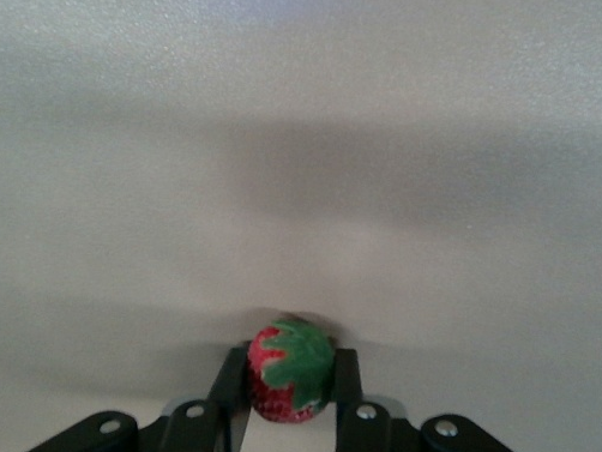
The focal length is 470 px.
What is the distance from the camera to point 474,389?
6.41 inches

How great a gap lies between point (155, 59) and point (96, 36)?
0.68 inches

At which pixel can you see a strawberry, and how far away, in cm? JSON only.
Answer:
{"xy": [289, 372], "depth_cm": 13.8}

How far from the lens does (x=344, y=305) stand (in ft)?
0.506

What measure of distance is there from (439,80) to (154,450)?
0.404 feet

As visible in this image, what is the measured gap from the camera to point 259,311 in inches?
6.14

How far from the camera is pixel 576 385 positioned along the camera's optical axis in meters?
0.161

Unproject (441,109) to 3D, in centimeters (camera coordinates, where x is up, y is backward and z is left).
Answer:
(3.4, -13.4, -4.2)

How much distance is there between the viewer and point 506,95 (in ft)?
0.433

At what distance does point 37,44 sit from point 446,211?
5.10 inches

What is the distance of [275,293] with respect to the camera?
154mm

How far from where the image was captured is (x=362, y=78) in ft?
0.433

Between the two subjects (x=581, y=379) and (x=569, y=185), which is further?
(x=581, y=379)

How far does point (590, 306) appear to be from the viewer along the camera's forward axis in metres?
0.152

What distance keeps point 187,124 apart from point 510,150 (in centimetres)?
9.7

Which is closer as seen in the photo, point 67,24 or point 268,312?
point 67,24

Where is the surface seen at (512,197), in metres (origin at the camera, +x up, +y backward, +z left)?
(0.009, -0.141, -0.066)
